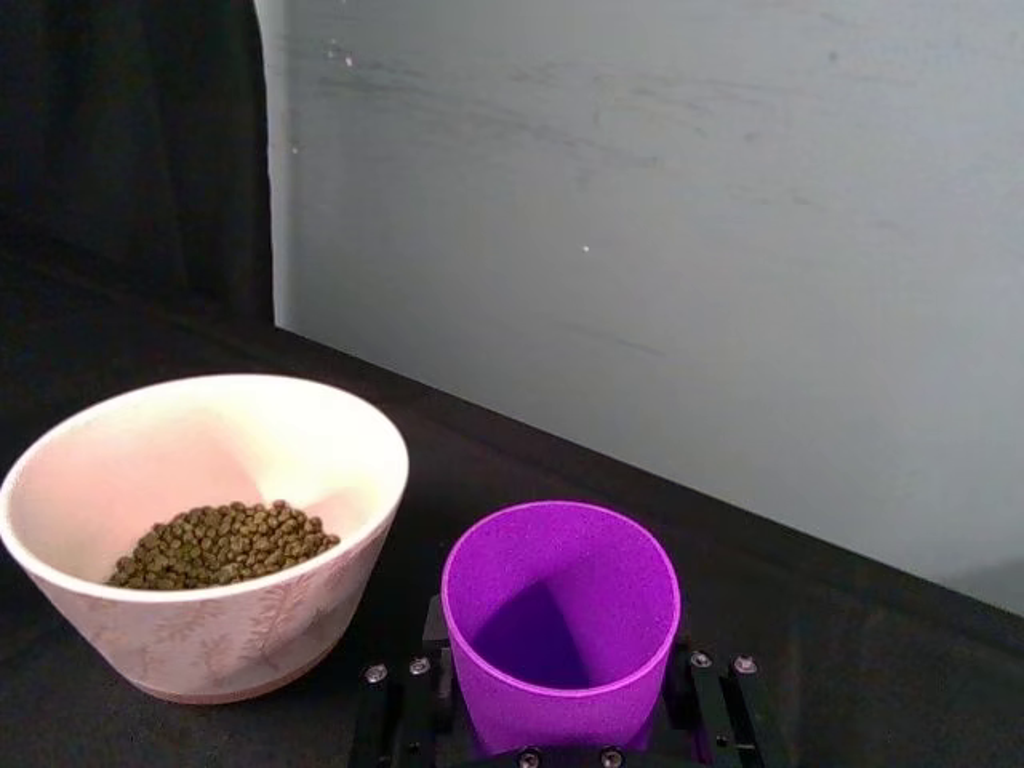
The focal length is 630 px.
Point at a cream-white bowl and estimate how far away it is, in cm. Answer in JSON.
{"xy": [157, 452], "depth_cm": 26.7}
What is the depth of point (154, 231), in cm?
78.0
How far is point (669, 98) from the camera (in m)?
0.59
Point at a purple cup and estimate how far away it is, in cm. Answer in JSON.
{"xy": [560, 592], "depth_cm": 16.5}
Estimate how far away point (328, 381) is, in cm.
43.9
